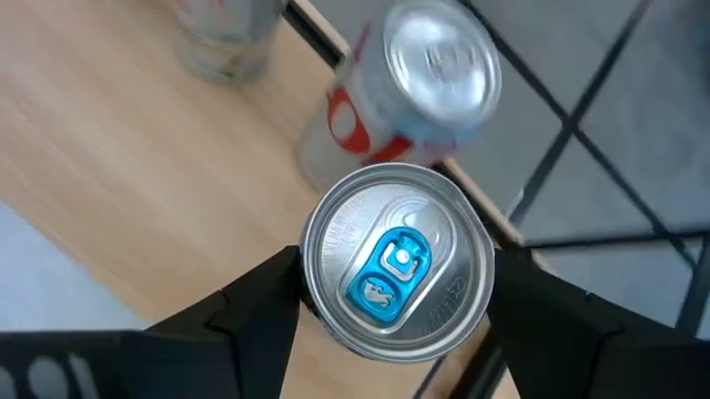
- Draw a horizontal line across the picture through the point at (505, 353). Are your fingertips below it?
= no
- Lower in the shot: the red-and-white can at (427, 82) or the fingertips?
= the fingertips
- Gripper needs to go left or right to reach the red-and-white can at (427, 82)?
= right
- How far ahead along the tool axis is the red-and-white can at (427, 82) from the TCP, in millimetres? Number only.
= 50
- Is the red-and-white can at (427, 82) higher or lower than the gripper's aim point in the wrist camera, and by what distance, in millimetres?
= up: 50
